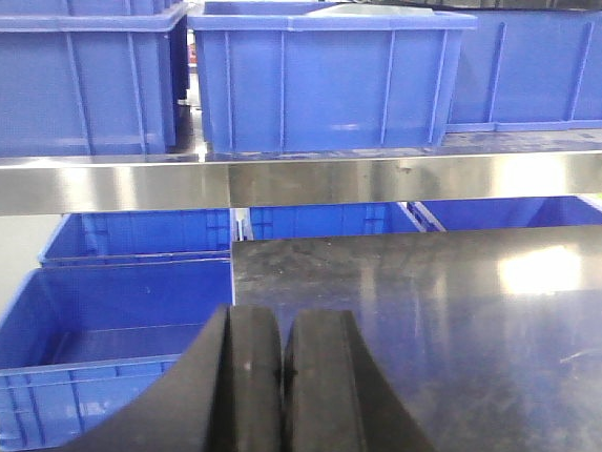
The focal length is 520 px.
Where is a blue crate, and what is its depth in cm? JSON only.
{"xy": [292, 81], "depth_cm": 63.5}
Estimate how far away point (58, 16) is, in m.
0.561
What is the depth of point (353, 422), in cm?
7.9
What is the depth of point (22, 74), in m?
0.587
